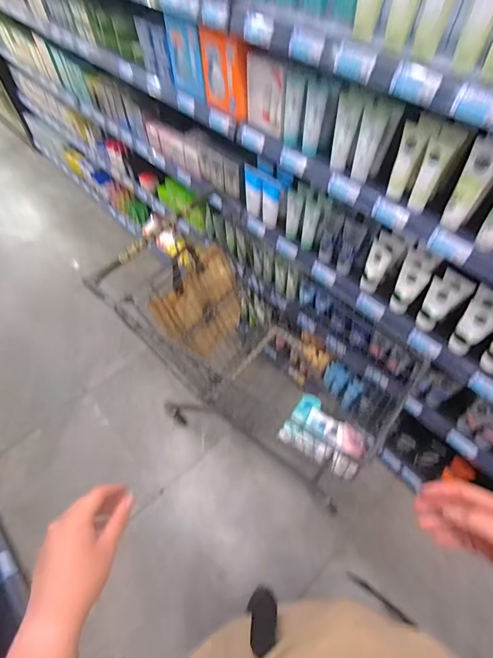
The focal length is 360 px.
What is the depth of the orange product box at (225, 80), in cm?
95.0
